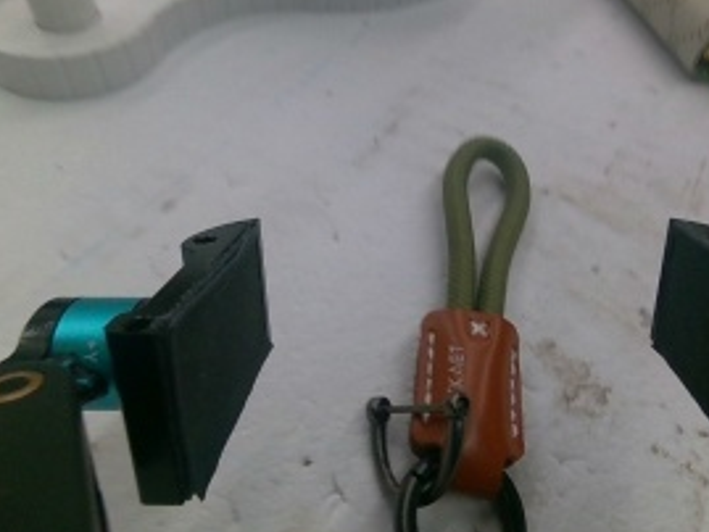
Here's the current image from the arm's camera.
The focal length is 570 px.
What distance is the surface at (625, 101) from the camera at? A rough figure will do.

0.20 metres.

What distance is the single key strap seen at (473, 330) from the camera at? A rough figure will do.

0.13 metres.

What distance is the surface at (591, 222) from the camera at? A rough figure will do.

0.17 metres.

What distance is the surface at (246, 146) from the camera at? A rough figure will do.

0.18 metres.

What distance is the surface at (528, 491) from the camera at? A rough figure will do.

0.12 metres.

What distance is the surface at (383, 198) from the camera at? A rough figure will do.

0.17 metres.

